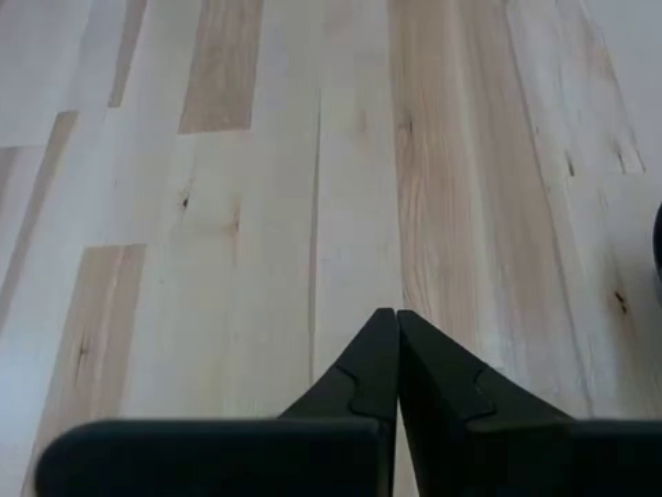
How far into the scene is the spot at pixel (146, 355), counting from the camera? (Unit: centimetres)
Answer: 22.9 centimetres
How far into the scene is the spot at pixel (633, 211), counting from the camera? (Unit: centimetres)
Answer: 22.2 centimetres
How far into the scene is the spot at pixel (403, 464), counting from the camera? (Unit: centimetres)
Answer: 19.2 centimetres
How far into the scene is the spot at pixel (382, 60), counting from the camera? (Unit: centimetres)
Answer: 28.5 centimetres
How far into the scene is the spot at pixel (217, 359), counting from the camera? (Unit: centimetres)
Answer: 22.3 centimetres
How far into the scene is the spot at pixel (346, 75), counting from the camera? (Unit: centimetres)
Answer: 28.4 centimetres
